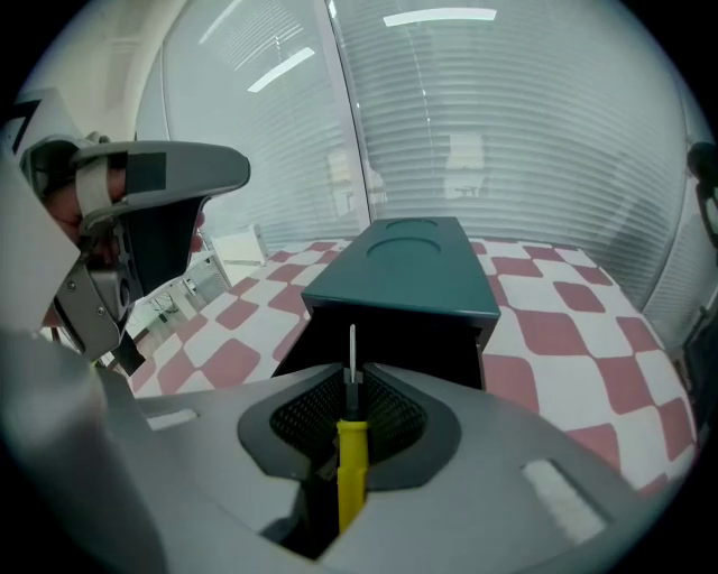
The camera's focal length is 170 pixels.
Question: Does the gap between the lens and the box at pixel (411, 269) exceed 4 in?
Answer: yes

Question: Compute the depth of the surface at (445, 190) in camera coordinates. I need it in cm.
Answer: Around 31.5 cm.

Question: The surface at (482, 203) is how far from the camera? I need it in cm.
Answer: That's 29.8 cm.

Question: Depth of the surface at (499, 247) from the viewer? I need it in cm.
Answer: About 27.6 cm.

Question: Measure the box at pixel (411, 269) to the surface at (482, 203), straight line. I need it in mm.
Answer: About 319 mm.

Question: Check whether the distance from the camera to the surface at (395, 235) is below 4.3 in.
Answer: no

